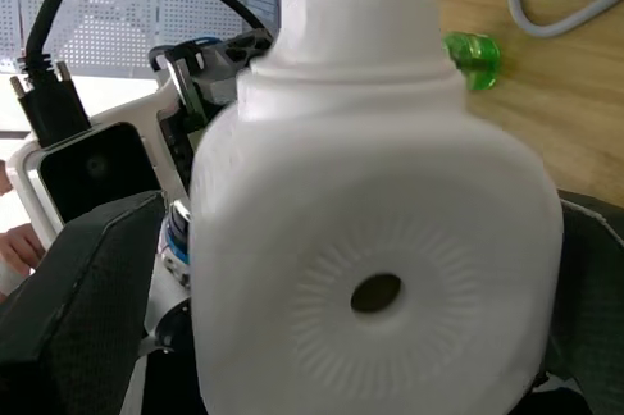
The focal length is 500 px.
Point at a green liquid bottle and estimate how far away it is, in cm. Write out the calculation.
Position in the image: (474, 51)
Opposite edges: (461, 32), (494, 84)
Size in pixels = √((494 - 461)² + (84 - 32)²) = 62 px
Physical size ≈ 4.4 cm
Depth = focal length × physical size / size in pixels = 500 × 4.4 / 62 = 35.5 cm
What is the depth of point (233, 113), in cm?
8.4
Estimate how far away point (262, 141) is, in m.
0.071
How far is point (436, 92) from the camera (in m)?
0.074
